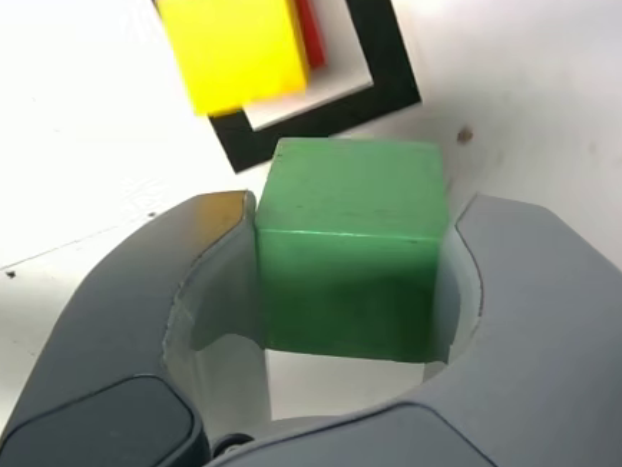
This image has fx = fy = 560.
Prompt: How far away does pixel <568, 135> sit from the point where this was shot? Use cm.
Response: 27.7 cm.

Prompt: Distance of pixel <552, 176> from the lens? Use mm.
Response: 287 mm.

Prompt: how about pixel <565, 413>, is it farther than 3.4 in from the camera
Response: Nope.

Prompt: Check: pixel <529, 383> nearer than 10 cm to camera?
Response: Yep.

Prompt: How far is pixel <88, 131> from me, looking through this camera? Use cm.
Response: 27.8 cm.

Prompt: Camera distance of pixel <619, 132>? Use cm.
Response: 27.6 cm.

